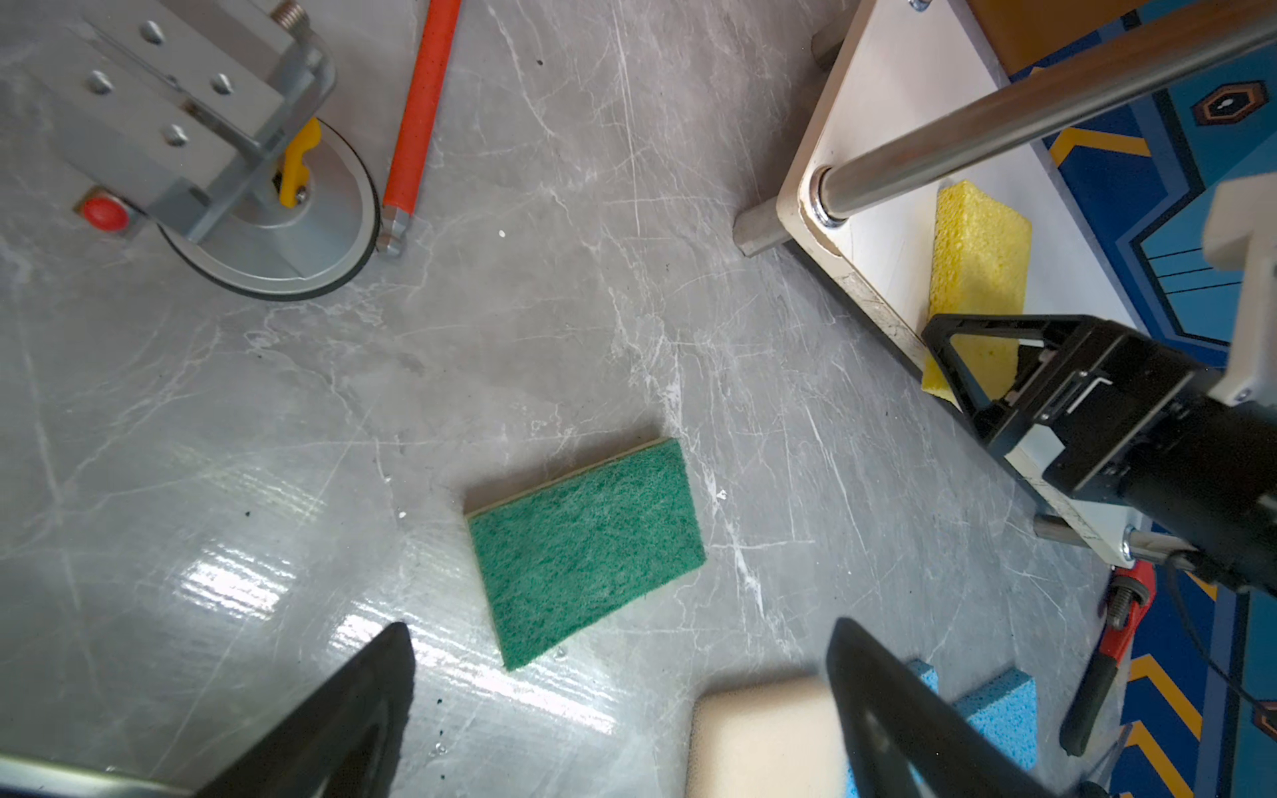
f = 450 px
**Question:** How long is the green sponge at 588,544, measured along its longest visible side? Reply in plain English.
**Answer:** A ruler laid along the green sponge at 588,544 would read about 111 mm.

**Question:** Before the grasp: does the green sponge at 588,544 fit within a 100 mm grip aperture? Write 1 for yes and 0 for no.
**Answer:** 1

